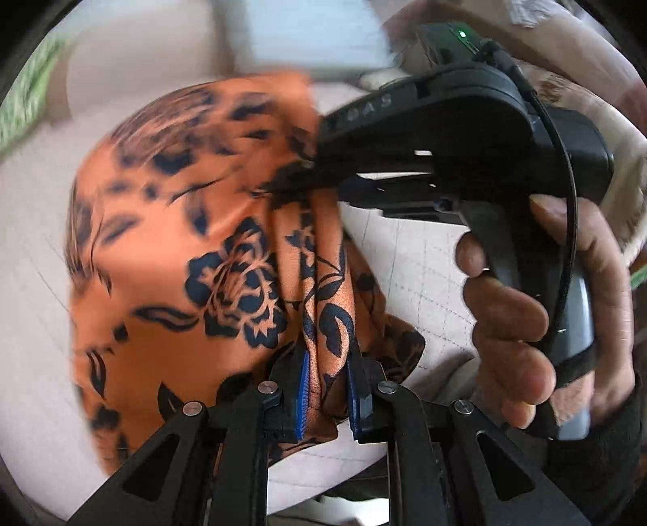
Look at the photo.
1. Find how much deeper the surface at 316,418 is than the surface at 197,419 in this image.
[A] 5.7 cm
[B] 3.7 cm
[C] 8.7 cm
B
2. Would you say the surface at 249,405 or the surface at 345,340 is farther from the camera?
[A] the surface at 345,340
[B] the surface at 249,405
A
3. is the camera less than 4 cm away from the surface at 402,400
[A] No
[B] Yes
A
4. is the surface at 390,99 nearer to camera compared to the surface at 319,323
[A] Yes
[B] No
A
5. Measure the straight-line distance from the surface at 345,340 to the surface at 249,405.
[A] 2.2 cm
[B] 0.5 cm
[C] 1.1 cm
[D] 4.6 cm
D
6. Now find how far the surface at 402,400 is from the surface at 319,323.
[A] 2.3 cm
[B] 4.5 cm
B
